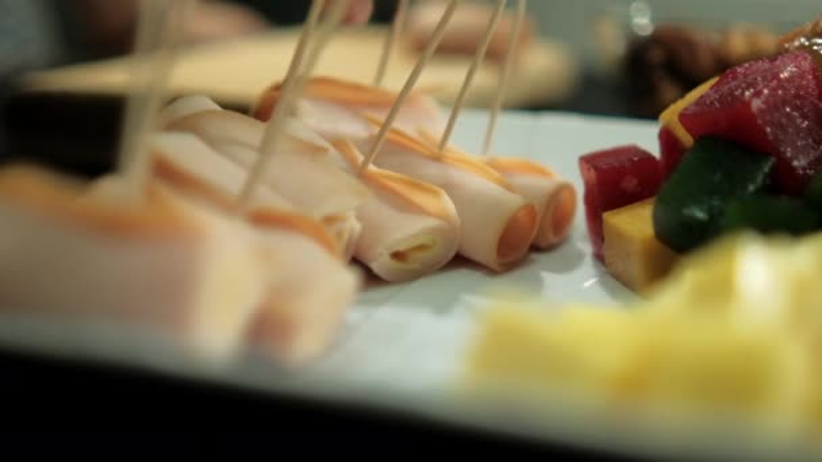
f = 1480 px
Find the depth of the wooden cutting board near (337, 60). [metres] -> Approximately 0.824 meters.
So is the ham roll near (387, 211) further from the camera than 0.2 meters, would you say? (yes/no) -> Yes.
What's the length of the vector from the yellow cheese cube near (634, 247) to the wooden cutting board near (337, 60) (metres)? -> Approximately 0.476 meters.
